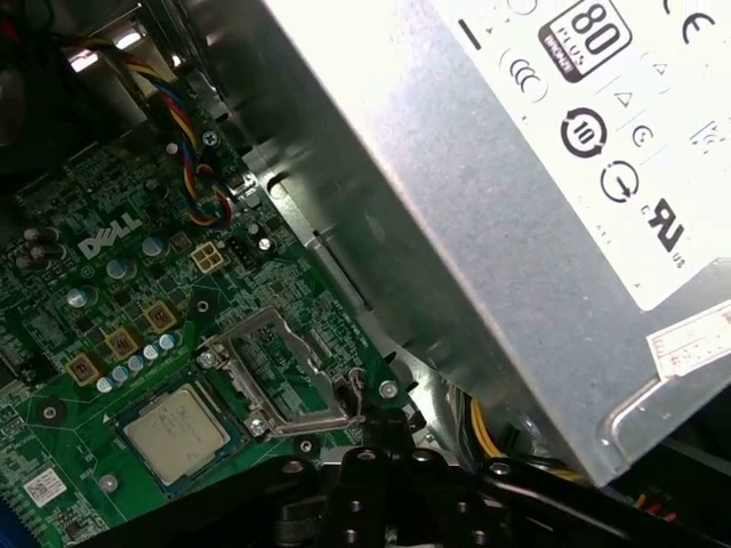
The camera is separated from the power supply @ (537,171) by 6.0 cm.
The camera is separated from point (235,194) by 19.3 cm.
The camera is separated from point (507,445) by 21.8 cm.
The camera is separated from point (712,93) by 6.2 cm.
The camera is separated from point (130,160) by 18.9 cm.
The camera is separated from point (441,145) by 5.8 cm.
